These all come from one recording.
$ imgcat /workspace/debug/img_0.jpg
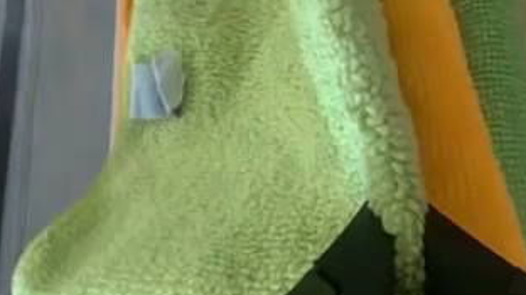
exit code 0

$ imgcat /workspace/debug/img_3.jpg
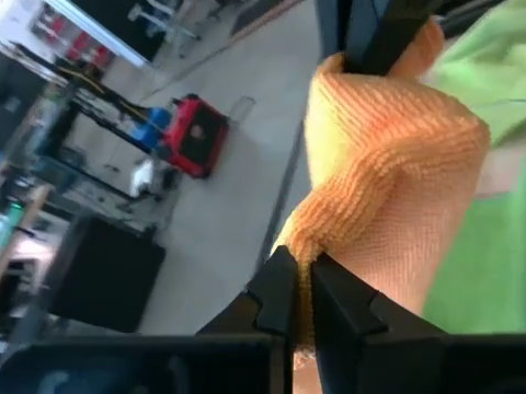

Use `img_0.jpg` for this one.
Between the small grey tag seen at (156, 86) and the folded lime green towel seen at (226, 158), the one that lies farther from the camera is the small grey tag.
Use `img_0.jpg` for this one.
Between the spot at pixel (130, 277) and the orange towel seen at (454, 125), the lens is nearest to the orange towel seen at (454, 125).
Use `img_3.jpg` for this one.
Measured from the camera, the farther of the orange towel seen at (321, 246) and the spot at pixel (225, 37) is the spot at pixel (225, 37).
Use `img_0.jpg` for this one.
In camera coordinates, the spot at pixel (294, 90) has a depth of 20.7 centimetres.
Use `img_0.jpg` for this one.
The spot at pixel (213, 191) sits 20.5 centimetres from the camera.
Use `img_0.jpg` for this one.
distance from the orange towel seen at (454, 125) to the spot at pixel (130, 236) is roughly 13.3 centimetres
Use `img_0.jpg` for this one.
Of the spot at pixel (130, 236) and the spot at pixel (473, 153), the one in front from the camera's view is the spot at pixel (473, 153).
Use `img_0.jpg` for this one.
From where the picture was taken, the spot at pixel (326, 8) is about 11.0 centimetres away.
